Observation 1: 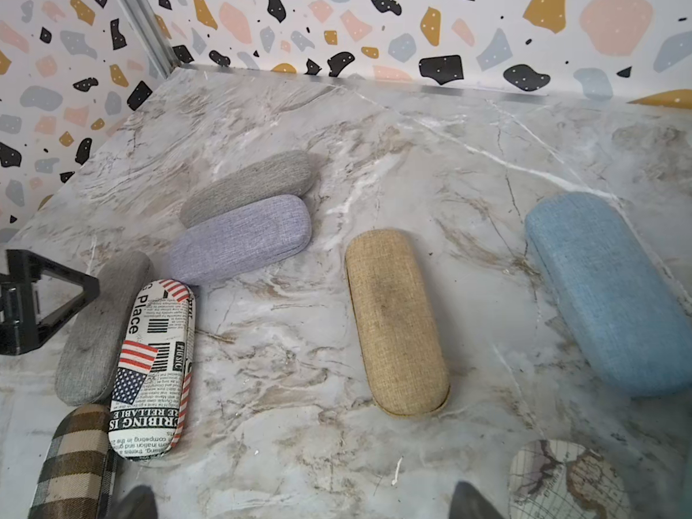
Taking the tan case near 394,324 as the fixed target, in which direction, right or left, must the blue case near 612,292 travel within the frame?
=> Left
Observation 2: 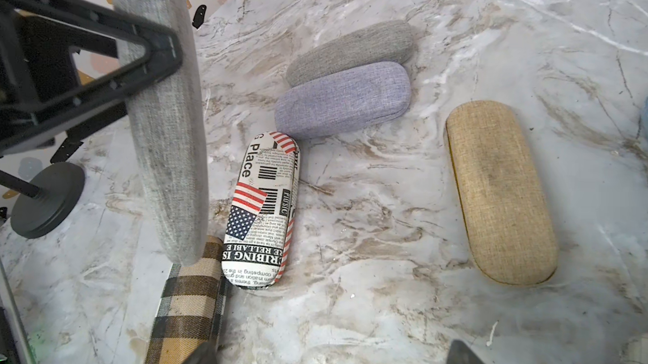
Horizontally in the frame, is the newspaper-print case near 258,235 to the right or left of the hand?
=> Left
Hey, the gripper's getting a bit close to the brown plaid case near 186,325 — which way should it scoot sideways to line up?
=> Left
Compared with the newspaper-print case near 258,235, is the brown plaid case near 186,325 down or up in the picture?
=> Down
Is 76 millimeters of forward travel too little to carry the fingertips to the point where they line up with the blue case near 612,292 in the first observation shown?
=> Yes
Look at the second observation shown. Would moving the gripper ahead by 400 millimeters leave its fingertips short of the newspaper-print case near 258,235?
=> No
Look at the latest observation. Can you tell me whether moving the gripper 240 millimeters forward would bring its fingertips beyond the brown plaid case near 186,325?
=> Yes
